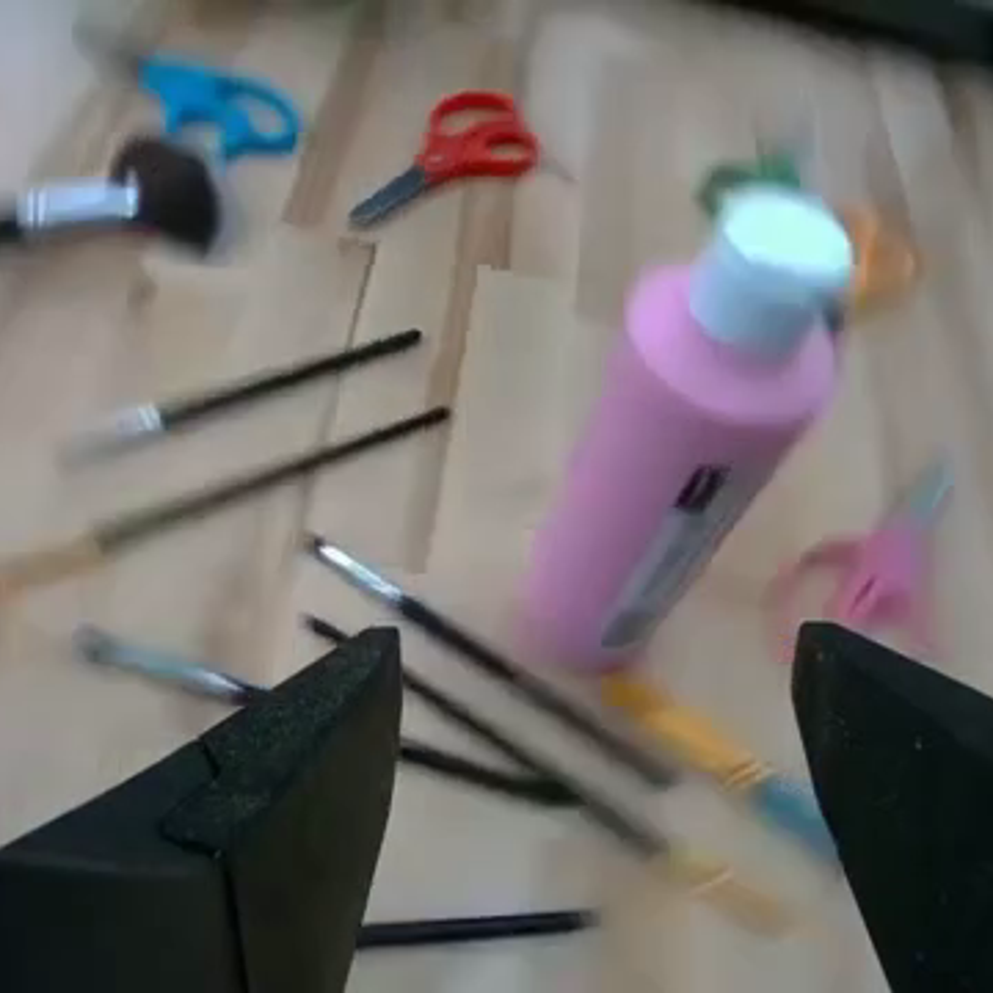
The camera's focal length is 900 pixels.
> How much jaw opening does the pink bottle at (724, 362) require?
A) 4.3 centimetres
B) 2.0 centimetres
A) 4.3 centimetres
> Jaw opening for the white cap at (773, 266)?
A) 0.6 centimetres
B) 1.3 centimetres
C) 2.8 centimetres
C) 2.8 centimetres
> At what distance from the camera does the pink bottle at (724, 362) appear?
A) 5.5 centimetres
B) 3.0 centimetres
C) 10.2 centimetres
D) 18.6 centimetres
D) 18.6 centimetres
